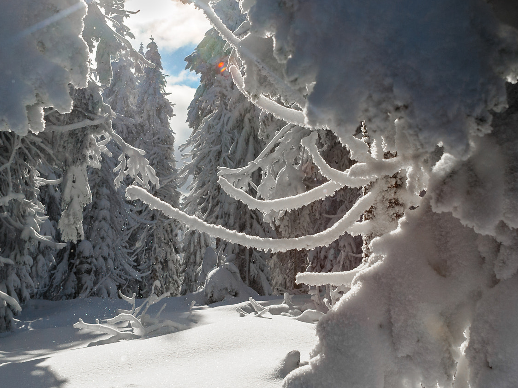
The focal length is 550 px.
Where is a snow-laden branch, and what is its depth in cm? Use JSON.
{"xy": [250, 238], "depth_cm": 243.5}
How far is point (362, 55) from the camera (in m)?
1.948
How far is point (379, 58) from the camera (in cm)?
193.7
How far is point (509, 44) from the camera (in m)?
1.928
